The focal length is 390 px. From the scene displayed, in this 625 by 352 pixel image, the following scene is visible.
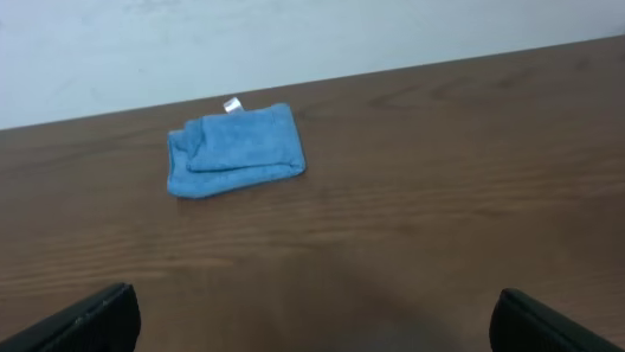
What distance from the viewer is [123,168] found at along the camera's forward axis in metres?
0.499

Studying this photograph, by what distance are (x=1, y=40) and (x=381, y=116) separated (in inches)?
22.63

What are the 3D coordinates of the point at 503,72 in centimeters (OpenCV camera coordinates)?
(30.1, -16.3, 60.1)

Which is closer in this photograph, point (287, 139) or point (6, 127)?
point (287, 139)

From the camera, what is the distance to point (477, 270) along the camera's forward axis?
0.332 meters

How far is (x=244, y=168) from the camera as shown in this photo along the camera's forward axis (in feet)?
1.461

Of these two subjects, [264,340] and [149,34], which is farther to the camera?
[149,34]

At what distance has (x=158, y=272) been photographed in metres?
0.364

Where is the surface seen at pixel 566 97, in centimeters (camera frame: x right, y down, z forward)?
(35.2, -10.8, 52.8)

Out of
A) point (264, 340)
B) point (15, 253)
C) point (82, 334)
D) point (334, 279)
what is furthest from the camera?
point (15, 253)

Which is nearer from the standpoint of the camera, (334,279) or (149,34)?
(334,279)

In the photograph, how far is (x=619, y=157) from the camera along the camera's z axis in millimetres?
425

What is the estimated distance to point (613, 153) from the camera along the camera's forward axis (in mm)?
431

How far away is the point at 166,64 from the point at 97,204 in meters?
0.271

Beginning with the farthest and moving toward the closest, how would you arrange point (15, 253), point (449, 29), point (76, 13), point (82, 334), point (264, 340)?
point (449, 29), point (76, 13), point (15, 253), point (264, 340), point (82, 334)

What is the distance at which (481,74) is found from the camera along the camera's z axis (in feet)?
1.995

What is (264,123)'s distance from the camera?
19.31 inches

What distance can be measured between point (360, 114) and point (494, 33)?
311 millimetres

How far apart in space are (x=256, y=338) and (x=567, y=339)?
10.63 inches

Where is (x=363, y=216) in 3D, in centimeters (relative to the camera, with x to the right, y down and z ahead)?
(5.2, 4.1, 39.4)

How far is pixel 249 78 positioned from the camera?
25.45 inches

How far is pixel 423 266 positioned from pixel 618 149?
11.40 inches

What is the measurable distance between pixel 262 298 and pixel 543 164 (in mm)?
339
